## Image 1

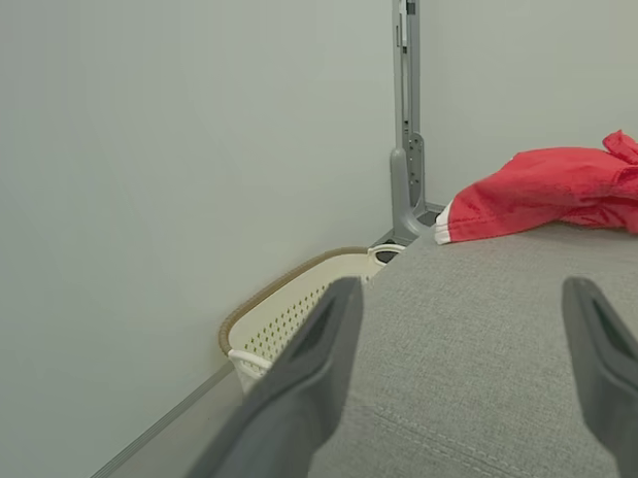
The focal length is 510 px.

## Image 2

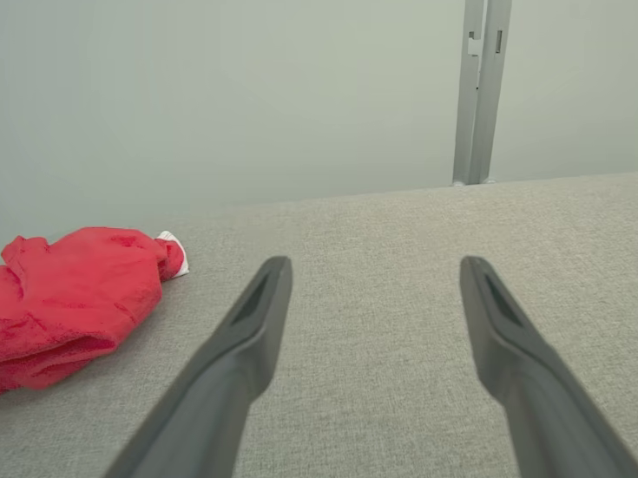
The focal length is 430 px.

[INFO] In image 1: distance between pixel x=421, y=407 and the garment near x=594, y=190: 21 cm.
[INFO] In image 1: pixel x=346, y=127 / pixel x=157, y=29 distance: 36 cm.
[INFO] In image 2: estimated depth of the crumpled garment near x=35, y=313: 25 cm.
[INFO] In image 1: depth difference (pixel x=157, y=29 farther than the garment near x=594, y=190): 21 cm.
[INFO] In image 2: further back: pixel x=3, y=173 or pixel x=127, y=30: Pixel x=3, y=173.
